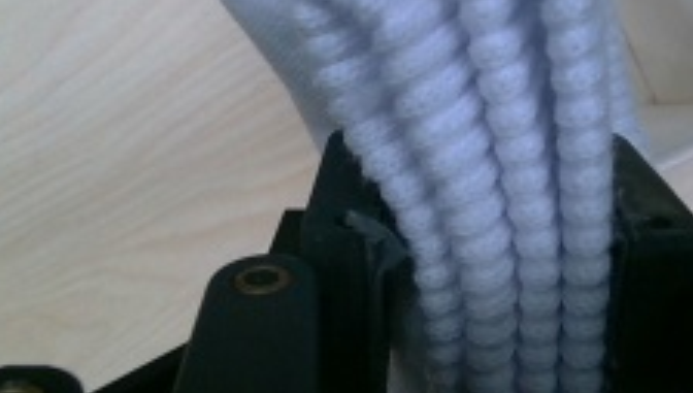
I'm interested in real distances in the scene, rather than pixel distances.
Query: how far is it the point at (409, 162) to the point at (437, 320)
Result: Approximately 0.8 inches
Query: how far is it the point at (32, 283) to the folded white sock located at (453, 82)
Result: Approximately 11.9 inches
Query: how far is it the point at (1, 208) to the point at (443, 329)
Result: Approximately 11.8 inches
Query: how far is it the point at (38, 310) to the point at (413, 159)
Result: Approximately 11.7 inches
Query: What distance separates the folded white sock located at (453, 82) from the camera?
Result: Approximately 3.2 inches
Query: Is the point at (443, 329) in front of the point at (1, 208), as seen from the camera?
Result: Yes
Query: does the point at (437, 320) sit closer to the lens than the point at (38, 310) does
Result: Yes
